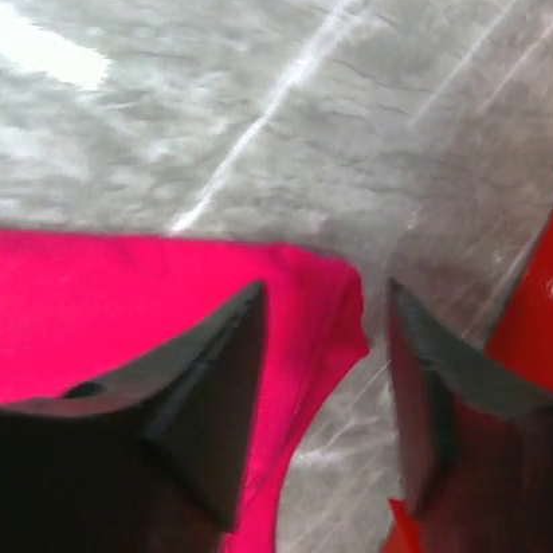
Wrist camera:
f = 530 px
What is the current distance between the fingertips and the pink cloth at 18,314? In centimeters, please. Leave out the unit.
10
